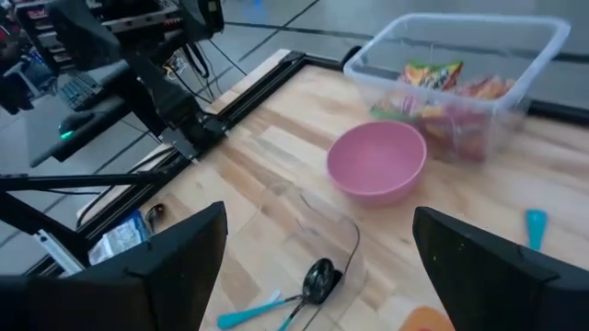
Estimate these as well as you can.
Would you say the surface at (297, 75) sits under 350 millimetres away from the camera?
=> no
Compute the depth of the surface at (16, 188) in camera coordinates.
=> 542 millimetres
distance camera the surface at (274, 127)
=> 716 millimetres
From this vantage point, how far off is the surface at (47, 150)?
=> 973 millimetres
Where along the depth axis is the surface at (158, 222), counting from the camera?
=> 643 millimetres
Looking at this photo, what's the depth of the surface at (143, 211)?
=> 687 millimetres
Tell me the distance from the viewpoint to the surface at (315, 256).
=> 460 millimetres
